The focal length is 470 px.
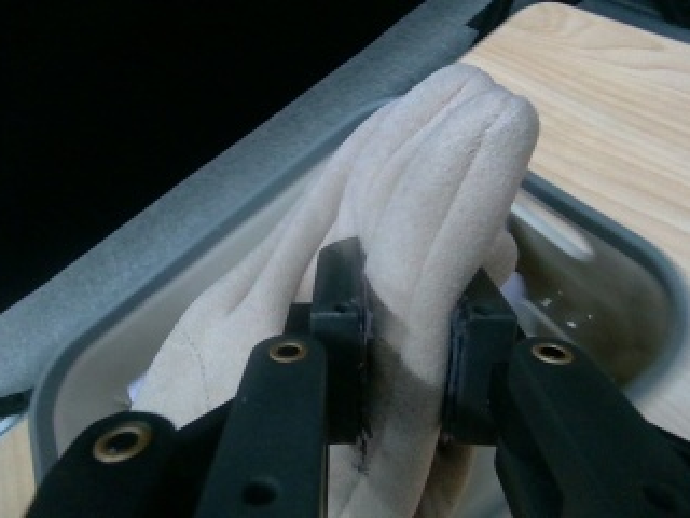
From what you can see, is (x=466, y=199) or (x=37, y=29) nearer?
(x=466, y=199)

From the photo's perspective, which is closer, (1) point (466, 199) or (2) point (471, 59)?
(1) point (466, 199)

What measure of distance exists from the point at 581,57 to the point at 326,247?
12.71 inches

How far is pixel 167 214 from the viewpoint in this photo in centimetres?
136.8

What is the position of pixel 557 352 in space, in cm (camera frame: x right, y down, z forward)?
(3.4, 1.5, 7.4)

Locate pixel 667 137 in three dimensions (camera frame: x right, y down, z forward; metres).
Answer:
(0.198, -0.075, 0.285)

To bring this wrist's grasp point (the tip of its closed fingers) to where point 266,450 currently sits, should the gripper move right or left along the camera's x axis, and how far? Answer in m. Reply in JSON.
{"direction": "left", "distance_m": 0.018}

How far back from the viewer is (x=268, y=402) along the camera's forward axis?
2.45 inches

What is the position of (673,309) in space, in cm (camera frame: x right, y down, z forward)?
(11.3, 1.7, 15.9)

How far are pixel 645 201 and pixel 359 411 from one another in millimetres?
260

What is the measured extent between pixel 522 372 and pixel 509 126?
0.04m

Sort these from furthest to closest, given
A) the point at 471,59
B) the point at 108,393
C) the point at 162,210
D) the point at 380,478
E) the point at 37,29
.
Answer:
the point at 162,210 → the point at 37,29 → the point at 471,59 → the point at 108,393 → the point at 380,478

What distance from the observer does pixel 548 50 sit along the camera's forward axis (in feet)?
1.16

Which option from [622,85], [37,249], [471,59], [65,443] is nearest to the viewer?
[65,443]

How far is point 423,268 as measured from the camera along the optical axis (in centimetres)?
8.6

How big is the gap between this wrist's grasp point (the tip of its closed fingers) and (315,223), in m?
0.04

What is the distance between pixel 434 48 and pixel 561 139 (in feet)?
3.85

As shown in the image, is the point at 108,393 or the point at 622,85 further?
the point at 622,85

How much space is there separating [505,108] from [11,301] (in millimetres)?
1502

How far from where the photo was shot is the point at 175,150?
1201mm

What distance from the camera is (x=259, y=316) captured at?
0.431ft

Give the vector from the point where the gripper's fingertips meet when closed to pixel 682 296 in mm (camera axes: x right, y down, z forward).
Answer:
(106, 6, 46)

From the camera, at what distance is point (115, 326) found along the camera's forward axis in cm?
26.4

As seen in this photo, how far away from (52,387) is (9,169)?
1.01m

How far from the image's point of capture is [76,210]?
46.33 inches

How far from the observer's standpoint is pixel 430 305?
0.276ft

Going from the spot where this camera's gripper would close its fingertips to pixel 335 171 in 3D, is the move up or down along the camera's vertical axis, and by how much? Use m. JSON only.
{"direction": "up", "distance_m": 0.035}
